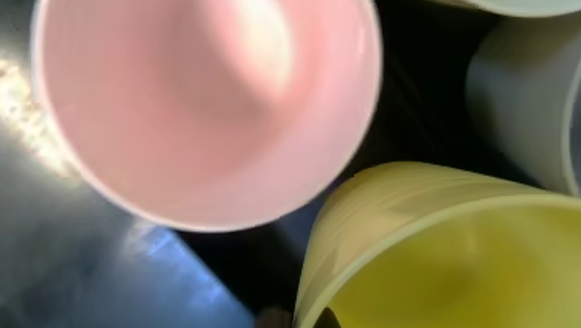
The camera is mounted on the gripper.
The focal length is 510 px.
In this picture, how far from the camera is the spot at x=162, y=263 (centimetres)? 21.4 centimetres
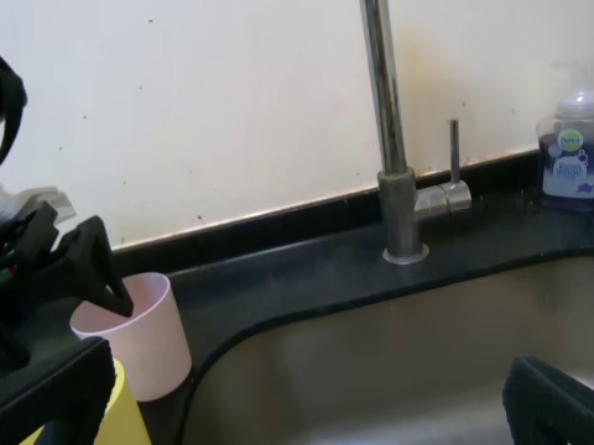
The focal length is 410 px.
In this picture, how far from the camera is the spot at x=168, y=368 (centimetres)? 30.6 centimetres
